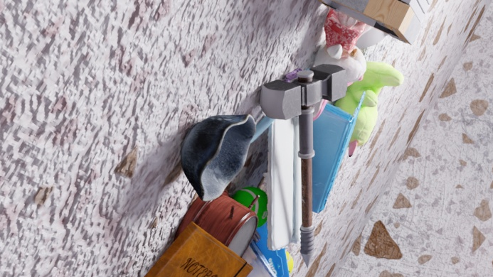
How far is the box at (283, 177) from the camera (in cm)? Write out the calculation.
Opposite edges: (281, 119), (284, 248)
Real size across the line of sight ≈ 20.3 cm
Size in pixels = √((284 - 281)² + (248 - 119)²) = 129 px
Focal length ≈ 650 px
Distance = focal length · real size / size in pixels = 650 · 20.3 / 129 = 102.3 cm
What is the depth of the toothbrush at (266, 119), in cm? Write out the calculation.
Opposite edges: (296, 68), (253, 142)
Real size across the line of sight ≈ 12.3 cm
Size in pixels = √((296 - 253)² + (142 - 68)²) = 86 px
Distance = focal length · real size / size in pixels = 650 · 12.3 / 86 = 93.0 cm
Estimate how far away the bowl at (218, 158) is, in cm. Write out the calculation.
Opposite edges: (217, 115), (216, 198)
Real size across the line of sight ≈ 9.6 cm
Size in pixels = √((217 - 216)² + (198 - 115)²) = 83 px
Distance = focal length · real size / size in pixels = 650 · 9.6 / 83 = 75.2 cm
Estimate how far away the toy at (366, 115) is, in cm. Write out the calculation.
Opposite edges: (398, 71), (348, 154)
Real size across the line of sight ≈ 19.4 cm
Size in pixels = √((398 - 348)² + (154 - 71)²) = 97 px
Distance = focal length · real size / size in pixels = 650 · 19.4 / 97 = 130.0 cm
